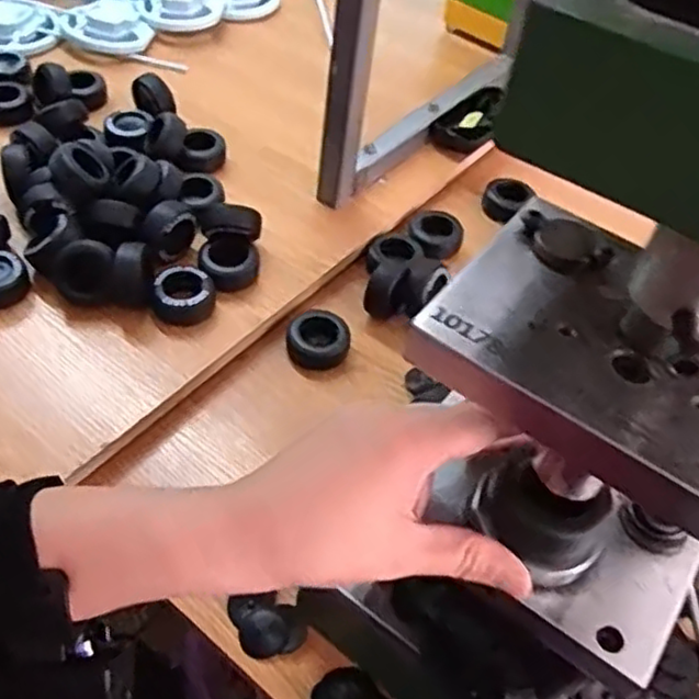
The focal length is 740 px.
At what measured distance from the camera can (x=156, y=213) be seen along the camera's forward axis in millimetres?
568

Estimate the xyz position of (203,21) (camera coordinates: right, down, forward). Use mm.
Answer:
(-172, -385, 855)

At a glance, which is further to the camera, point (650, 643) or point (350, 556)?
point (650, 643)

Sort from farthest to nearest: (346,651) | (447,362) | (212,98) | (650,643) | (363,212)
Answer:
(212,98) → (363,212) → (346,651) → (650,643) → (447,362)

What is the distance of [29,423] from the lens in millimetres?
493

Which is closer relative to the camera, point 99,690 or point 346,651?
point 99,690

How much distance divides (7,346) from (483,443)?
0.396 metres

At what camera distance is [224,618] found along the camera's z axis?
17.62 inches

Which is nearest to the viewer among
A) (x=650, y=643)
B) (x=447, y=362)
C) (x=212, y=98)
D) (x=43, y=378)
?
(x=447, y=362)

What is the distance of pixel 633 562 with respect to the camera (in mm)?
350

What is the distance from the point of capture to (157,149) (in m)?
0.649

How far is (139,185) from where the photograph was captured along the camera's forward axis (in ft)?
1.949

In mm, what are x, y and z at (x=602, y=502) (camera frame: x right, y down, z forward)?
(107, 65, 319)

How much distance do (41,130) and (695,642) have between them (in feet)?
2.111

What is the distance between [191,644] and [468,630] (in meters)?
0.741

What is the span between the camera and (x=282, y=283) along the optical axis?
60.0cm

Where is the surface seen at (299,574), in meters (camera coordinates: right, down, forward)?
(-0.020, 0.087, 0.288)

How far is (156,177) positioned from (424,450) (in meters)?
0.404

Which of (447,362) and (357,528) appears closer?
(447,362)

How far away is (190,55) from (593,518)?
0.730 metres

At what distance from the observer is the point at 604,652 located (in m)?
0.323

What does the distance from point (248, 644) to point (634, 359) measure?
11.78 inches

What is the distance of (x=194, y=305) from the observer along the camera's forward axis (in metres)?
0.552
